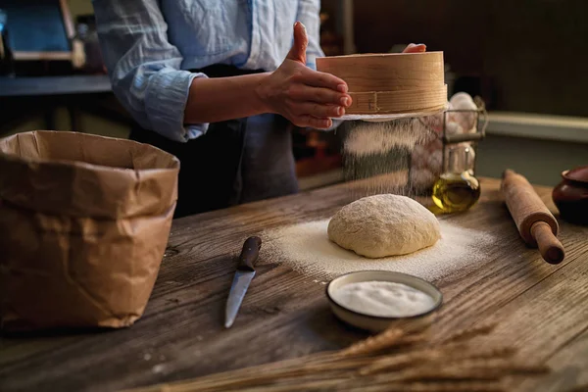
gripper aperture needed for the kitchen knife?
The width of the kitchen knife is 3 centimetres.
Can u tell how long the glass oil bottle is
Measured along its longest side, the glass oil bottle is about 14 centimetres.
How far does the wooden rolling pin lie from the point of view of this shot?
The wooden rolling pin is at a depth of 138 centimetres.
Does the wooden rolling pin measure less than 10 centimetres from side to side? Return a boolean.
True
